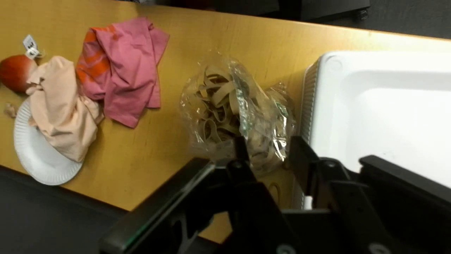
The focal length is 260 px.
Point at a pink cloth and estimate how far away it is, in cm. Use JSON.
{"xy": [134, 70], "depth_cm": 51.8}
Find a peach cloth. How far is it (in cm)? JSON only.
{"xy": [65, 109], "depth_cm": 52.9}
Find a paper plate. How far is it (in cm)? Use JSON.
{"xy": [42, 158], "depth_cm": 64.3}
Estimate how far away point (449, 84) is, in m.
0.294
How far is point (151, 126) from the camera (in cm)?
56.5
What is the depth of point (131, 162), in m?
0.584
